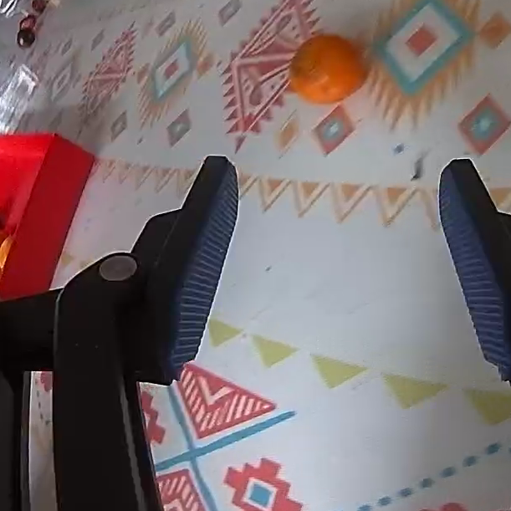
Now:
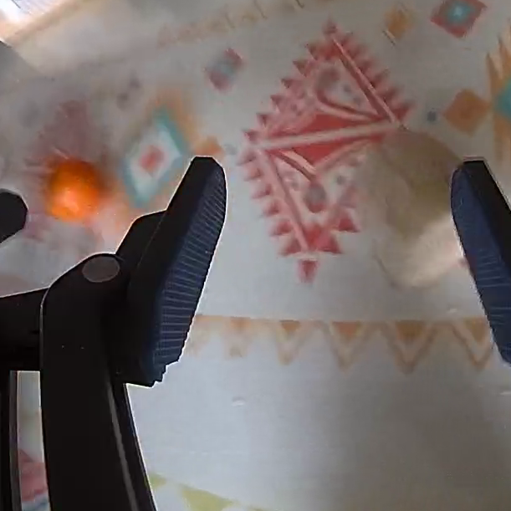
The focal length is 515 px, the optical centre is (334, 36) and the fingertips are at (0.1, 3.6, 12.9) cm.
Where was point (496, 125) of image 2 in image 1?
out of view
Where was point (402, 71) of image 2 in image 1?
out of view
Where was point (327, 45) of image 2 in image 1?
out of view
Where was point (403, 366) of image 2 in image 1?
out of view
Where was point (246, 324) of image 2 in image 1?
out of view
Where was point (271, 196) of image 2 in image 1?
out of view
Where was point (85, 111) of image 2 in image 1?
[318, 2]
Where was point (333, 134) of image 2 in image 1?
out of view
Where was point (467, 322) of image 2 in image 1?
out of view
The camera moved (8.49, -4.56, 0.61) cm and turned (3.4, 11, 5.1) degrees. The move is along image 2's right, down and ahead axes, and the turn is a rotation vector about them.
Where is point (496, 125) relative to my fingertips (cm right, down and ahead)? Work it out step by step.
In image 1: out of view, so can't triangulate
Depth ~ 16.8 cm
Right of the camera ~ 5.5 cm
Down from the camera ~ 3.0 cm
Offset = (right, down, depth) - fingertips = (5.5, 3.0, 16.8) - (0.1, 3.6, 12.9) = (5.4, -0.6, 3.9) cm
Between the fingers? no
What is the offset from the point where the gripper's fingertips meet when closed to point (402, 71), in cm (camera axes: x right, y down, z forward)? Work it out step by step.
In image 1: out of view, so can't triangulate
Depth ~ 20.0 cm
Right of the camera = (x - centre x) * depth / focal length = (402 - 334) * 20.0 / 515 = 2.6 cm
Down from the camera = (y - centre y) * depth / focal length = (71 - 36) * 20.0 / 515 = 1.4 cm
Offset = (right, down, depth) - fingertips = (2.6, 1.4, 20.0) - (0.1, 3.6, 12.9) = (2.5, -2.2, 7.1) cm
Between the fingers? no
